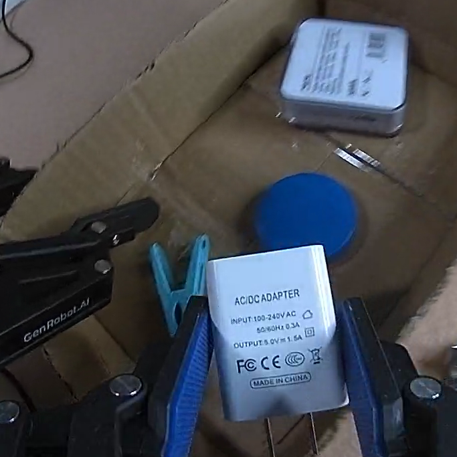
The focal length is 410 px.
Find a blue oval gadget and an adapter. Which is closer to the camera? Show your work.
Blue oval gadget: pixel (307, 207), depth ~ 20.2 cm
Adapter: pixel (270, 300), depth ~ 10.7 cm
Compare the depths: 10.7 < 20.2
Closer: adapter
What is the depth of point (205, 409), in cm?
18.0
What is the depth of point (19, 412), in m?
0.063
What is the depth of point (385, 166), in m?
0.218
